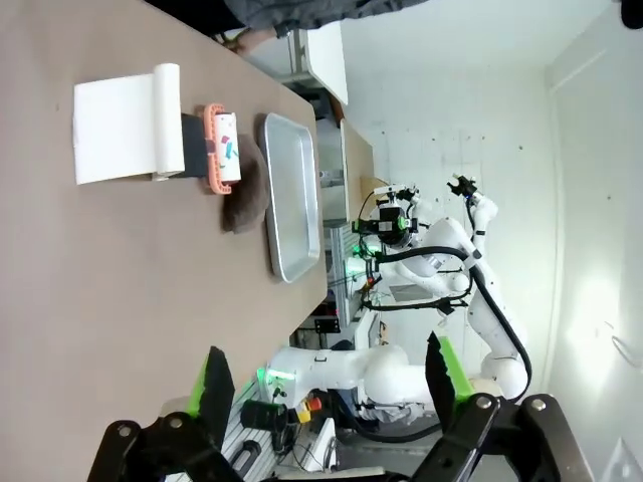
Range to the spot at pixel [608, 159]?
~7 ft
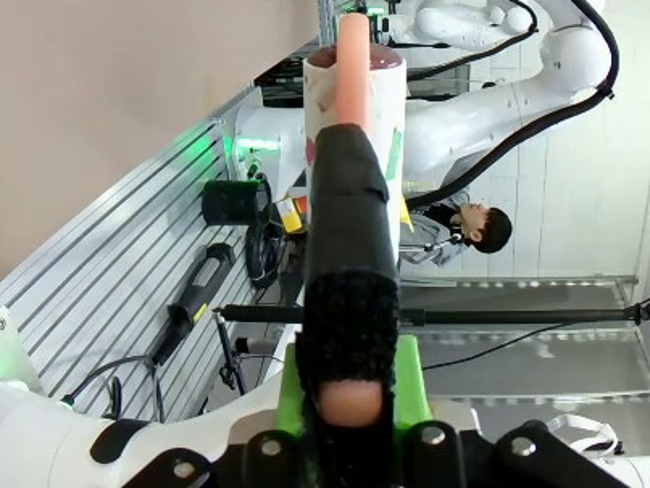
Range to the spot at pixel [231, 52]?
~2 ft
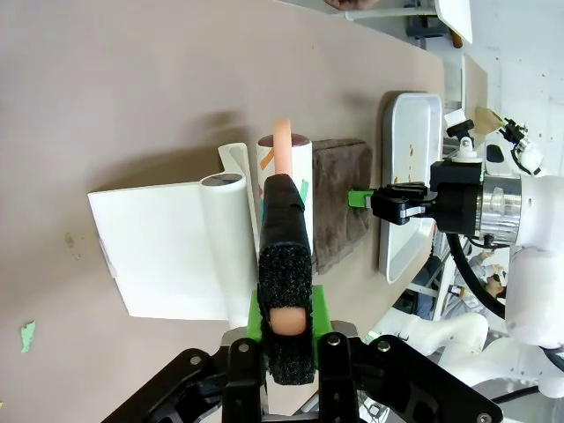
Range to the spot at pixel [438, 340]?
~3 ft
